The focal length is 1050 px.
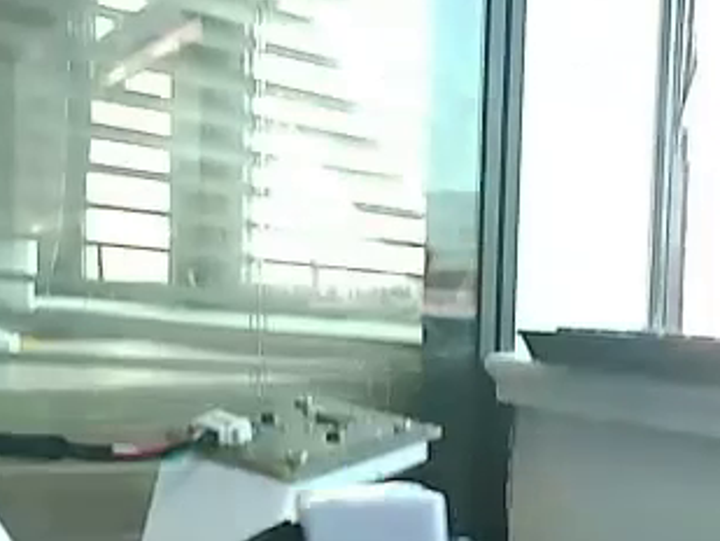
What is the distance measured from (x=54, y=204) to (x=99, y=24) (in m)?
0.114

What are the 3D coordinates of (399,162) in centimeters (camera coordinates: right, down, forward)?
(2.9, -7.8, 77.0)

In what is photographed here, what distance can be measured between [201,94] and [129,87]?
0.047 meters

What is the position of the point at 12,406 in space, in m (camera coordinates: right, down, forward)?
(-0.208, 0.082, 0.638)

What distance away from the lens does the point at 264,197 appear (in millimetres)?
718

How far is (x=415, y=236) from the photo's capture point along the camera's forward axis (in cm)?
77.4

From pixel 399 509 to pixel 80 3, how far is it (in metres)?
0.602

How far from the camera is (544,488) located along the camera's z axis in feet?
2.274

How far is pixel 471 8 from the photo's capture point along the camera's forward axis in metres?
0.774

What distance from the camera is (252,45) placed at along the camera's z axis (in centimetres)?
72.0

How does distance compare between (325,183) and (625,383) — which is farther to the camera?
(325,183)

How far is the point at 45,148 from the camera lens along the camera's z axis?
652mm

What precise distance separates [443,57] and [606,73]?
0.422ft

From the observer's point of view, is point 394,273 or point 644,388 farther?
point 394,273

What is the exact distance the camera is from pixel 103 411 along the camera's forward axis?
664 millimetres

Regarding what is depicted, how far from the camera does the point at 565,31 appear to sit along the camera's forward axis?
790 mm

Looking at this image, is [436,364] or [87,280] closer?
[87,280]

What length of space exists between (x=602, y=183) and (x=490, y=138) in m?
0.106

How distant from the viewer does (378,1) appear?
768 millimetres

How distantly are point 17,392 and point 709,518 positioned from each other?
0.412 metres

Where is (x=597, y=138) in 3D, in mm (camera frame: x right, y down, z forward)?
(180, -100, 800)
